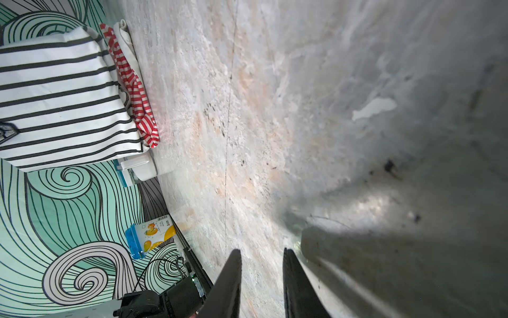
**What lateral offset do the fingertips have to make up to be aligned with the striped cloth seen at <140, 104> in centimeters? Answer in a sentence.**
That's 19.8 centimetres to the left.

**From the fingertips, how far forward (along the gripper axis) is the striped cloth seen at <140, 104> in centimeters? Tell me briefly.**
About 24.4 centimetres.

**Using the camera on my hand, how far up or down is the striped cloth seen at <140, 104> from where I point in centimeters? Answer in a sentence.**
You need 2.6 centimetres up.

